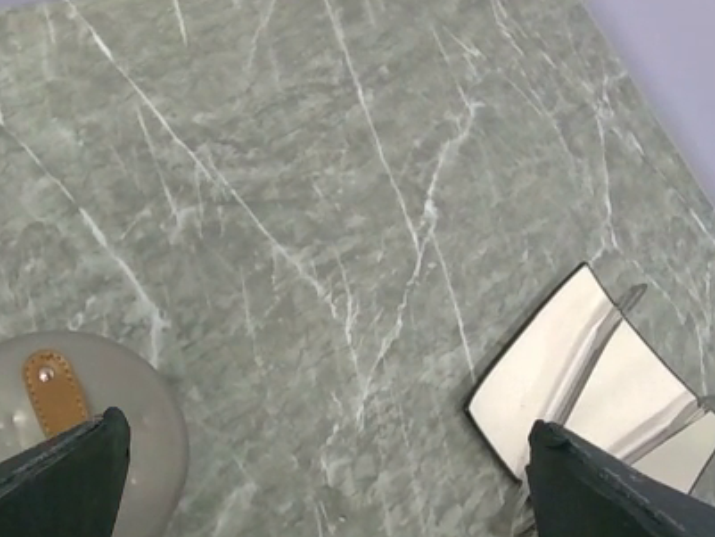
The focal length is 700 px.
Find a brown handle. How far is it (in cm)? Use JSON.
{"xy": [54, 386], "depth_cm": 28.5}
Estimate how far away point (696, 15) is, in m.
0.773
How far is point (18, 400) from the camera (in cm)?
28.0
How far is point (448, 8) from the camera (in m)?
0.710
